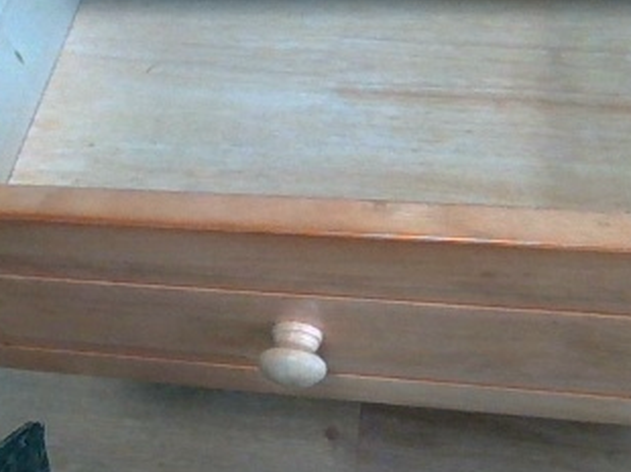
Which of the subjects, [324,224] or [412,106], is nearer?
[324,224]

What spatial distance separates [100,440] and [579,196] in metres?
0.442

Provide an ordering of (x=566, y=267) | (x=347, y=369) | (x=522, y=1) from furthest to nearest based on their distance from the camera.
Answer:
(x=522, y=1) → (x=347, y=369) → (x=566, y=267)

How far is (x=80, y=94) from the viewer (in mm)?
418

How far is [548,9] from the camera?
0.413 m

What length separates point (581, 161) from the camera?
1.190 ft

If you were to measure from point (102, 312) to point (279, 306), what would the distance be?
0.075 metres

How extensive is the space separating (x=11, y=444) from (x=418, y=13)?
0.370m

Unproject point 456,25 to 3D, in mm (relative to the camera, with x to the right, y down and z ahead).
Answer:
(71, -107, 415)

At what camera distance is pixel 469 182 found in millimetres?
364

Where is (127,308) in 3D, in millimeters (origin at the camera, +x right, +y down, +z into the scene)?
(-71, 27, 302)

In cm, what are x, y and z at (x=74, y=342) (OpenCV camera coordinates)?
(-10.4, 4.6, 34.5)

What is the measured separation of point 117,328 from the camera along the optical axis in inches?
12.68

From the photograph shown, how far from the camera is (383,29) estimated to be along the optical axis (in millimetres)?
420

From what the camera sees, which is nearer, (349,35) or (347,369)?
(347,369)

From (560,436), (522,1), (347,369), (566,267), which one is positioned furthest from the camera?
(560,436)

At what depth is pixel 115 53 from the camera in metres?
0.431

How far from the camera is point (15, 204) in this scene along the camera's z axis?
254mm

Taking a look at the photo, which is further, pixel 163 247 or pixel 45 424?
pixel 45 424

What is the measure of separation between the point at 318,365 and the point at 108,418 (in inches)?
15.88

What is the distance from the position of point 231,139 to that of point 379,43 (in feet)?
0.301

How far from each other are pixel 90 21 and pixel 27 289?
20.2 cm

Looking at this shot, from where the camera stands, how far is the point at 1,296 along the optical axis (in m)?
0.309
